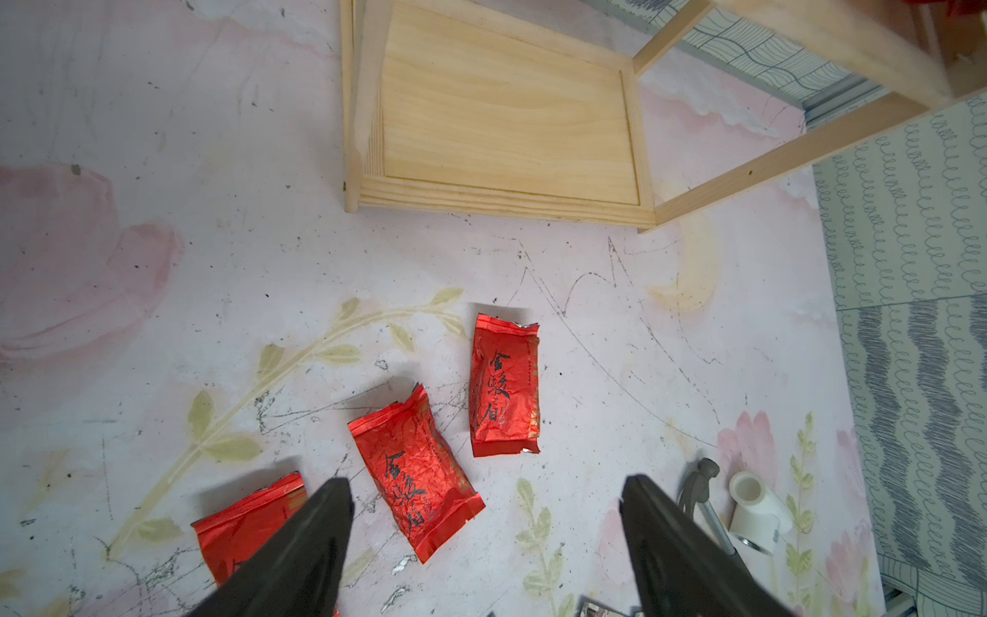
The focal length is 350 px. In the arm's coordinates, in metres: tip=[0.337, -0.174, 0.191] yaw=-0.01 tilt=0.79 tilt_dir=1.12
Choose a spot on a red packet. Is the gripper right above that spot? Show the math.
Red packet: pixel (433, 500)
Where the gripper would land: (397, 433)
Gap right in the image: about 0.025 m
Gap up in the image: about -0.040 m
Image right, in the arm's axes = (cos(yaw), sin(yaw)) = (cos(-0.01), sin(-0.01)) = (1.000, -0.010)
Image up, in the arm's axes = (-sin(yaw), cos(yaw)) = (0.010, 1.000)
Move = gap right * image right + gap up * image up = 0.025 * (1.000, -0.010) + (-0.040) * (0.010, 1.000) = (0.025, -0.040) m
New position = tip + move = (0.337, -0.174) + (0.025, -0.040) = (0.362, -0.214) m
Length of the move = sqrt(0.025^2 + (-0.040)^2) = 0.047 m
Lined up (within 0.02 m)? 0.047 >= 0.02, so no
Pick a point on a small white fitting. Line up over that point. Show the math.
Small white fitting: pixel (762, 517)
Where the gripper would land: (397, 433)
Gap right in the image: about 0.366 m
Gap up in the image: about -0.093 m
Image right, in the arm's axes = (cos(yaw), sin(yaw)) = (cos(-0.01), sin(-0.01)) = (1.000, -0.010)
Image up, in the arm's axes = (-sin(yaw), cos(yaw)) = (0.010, 1.000)
Move = gap right * image right + gap up * image up = 0.366 * (1.000, -0.010) + (-0.093) * (0.010, 1.000) = (0.365, -0.097) m
New position = tip + move = (0.337, -0.174) + (0.365, -0.097) = (0.702, -0.271) m
Length of the move = sqrt(0.365^2 + (-0.097)^2) = 0.378 m
Lined up already (within 0.02 m)? 0.378 >= 0.02, so no
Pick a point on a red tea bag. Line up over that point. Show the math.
Red tea bag: pixel (234, 532)
Where the gripper would land: (397, 433)
Gap right in the image: about -0.087 m
Gap up in the image: about -0.048 m
Image right, in the arm's axes = (cos(yaw), sin(yaw)) = (cos(-0.01), sin(-0.01)) = (1.000, -0.010)
Image up, in the arm's axes = (-sin(yaw), cos(yaw)) = (0.010, 1.000)
Move = gap right * image right + gap up * image up = -0.087 * (1.000, -0.010) + (-0.048) * (0.010, 1.000) = (-0.087, -0.047) m
New position = tip + move = (0.337, -0.174) + (-0.087, -0.047) = (0.250, -0.221) m
Length of the move = sqrt((-0.087)^2 + (-0.047)^2) = 0.099 m
Lined up already (within 0.02 m)? 0.099 >= 0.02, so no
